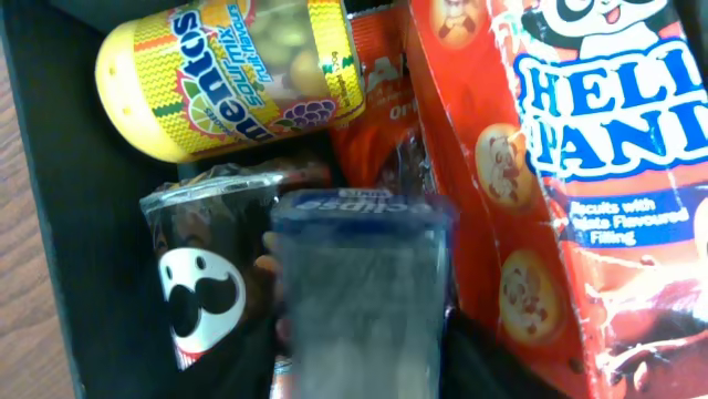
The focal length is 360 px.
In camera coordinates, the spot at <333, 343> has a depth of 75 mm.
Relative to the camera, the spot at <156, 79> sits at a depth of 110 mm.
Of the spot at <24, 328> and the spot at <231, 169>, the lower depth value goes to the spot at <231, 169>.
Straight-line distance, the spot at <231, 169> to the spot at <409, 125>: 62 mm.
